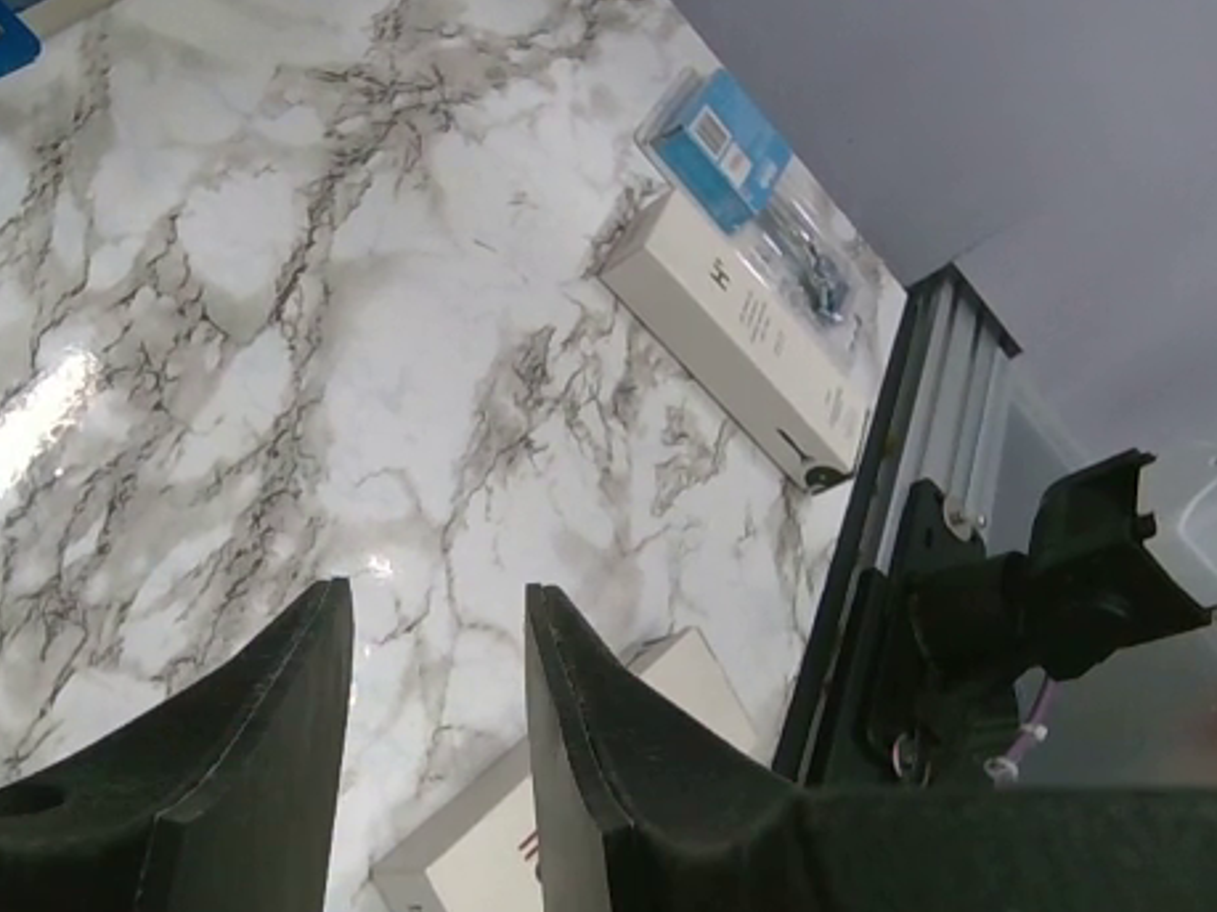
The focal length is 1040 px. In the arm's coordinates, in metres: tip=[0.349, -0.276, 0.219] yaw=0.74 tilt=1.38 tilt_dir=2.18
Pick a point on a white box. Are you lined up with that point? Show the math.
White box: pixel (677, 271)
Where the gripper would land, going straight down: (57, 794)
Error right in the image ≈ 0.236 m
Error up in the image ≈ 0.264 m
Image right, in the arm's axes = (cos(yaw), sin(yaw)) = (cos(0.74), sin(0.74)) = (0.738, 0.674)
Image up, in the arm's axes = (-sin(yaw), cos(yaw)) = (-0.674, 0.738)
Move = error right × image right + error up × image up = 0.236 × (0.738, 0.674) + 0.264 × (-0.674, 0.738) = (-0.004, 0.354) m
New position = tip + move = (0.349, -0.276) + (-0.004, 0.354) = (0.345, 0.078) m
Distance to move = √((-0.004)² + 0.354²) = 0.354 m
Lined up (within 0.02 m)? 0.354 ≥ 0.02, so no
